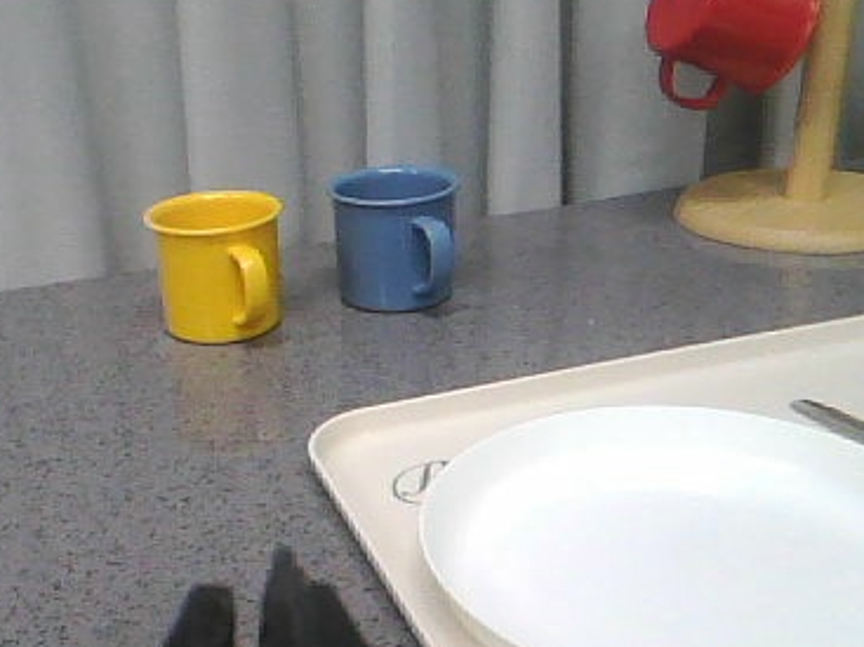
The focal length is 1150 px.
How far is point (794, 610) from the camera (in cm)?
38.2
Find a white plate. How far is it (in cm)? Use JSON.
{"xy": [707, 572], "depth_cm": 40.5}
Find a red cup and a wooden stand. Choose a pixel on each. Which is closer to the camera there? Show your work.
Red cup: pixel (733, 10), depth ≈ 65.0 cm
Wooden stand: pixel (808, 208), depth ≈ 73.2 cm
Comparison: 65.0 < 73.2
Closer: red cup
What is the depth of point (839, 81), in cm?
71.0
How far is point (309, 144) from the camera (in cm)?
77.9
